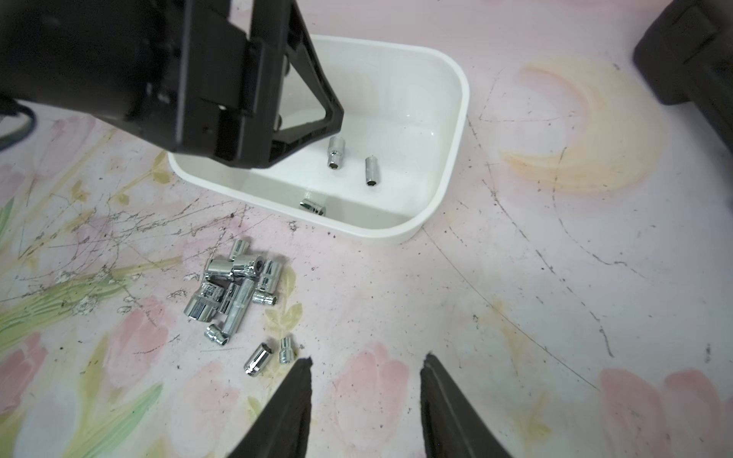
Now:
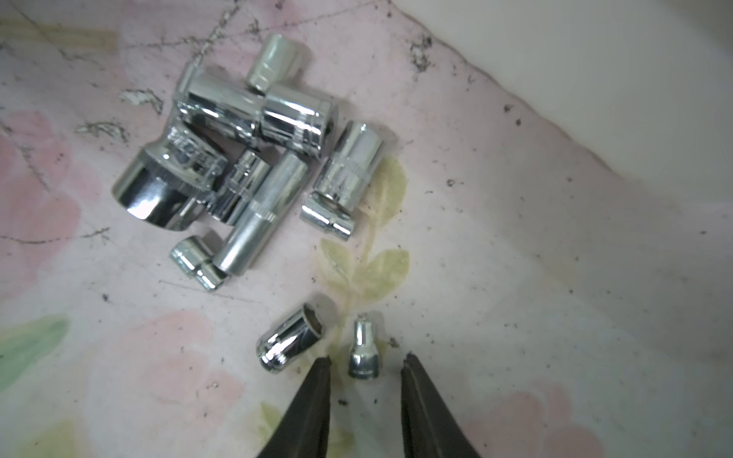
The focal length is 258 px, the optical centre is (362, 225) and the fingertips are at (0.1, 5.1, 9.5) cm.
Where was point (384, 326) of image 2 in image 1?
[296, 340]
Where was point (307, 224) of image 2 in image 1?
[258, 305]
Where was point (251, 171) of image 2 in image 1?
[233, 290]
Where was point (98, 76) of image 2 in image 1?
[175, 274]
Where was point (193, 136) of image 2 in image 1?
[210, 283]
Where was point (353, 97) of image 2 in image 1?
[270, 249]
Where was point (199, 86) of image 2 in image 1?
[212, 265]
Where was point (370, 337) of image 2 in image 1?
[289, 345]
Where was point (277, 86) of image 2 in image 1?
[239, 256]
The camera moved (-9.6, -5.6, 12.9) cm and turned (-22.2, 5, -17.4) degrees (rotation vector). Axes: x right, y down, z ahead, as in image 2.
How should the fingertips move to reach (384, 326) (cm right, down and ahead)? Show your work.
In image 1: (296, 340)
Lens distortion: small
Corrected for the turn = (296, 340) rotated by (22.2, -5, 17.4) degrees = (262, 210)
Parallax in x = 262 - 384 = -122 px
Pixels from centre = 262 - 362 = -100 px
Depth = (focal length · move right - pixels from centre · move ahead) / parallax = (258 · (-9.6) - (-100) · 12.9) / (-122) = (-2476.8 - (-1290)) / (-122) = -1186.8 / (-122) = 9.7 cm
Right of the camera ≈ 0.9 cm
Down from the camera ≈ 3.6 cm
Offset = (right, down, depth) - fingertips = (0.9, 3.6, 9.7) - (0.1, 5.1, 9.5) = (0.8, -1.5, 0.2) cm
Between the fingers? maybe
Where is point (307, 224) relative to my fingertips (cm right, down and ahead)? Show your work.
In image 1: (258, 305)
Lens distortion: small
Corrected for the turn = (258, 305) rotated by (22.2, -5, 17.4) degrees = (229, 166)
Parallax in x = 229 - 307 = -78 px
Pixels from centre = 229 - 362 = -133 px
Depth = (focal length · move right - pixels from centre · move ahead) / parallax = (258 · (-9.6) - (-133) · 12.9) / (-78) = (-2476.8 - (-1715.7)) / (-78) = -761.1 / (-78) = 9.8 cm
Right of the camera = (x - centre x) · depth / focal length = (307 - 362) · 9.8 / 258 = -2.1 cm
Down from the camera = (y - centre y) · depth / focal length = (224 - 225) · 9.8 / 258 = 0.0 cm
Offset = (right, down, depth) - fingertips = (-2.1, 0.0, 9.8) - (0.1, 5.1, 9.5) = (-2.2, -5.1, 0.3) cm
Between the fingers? no
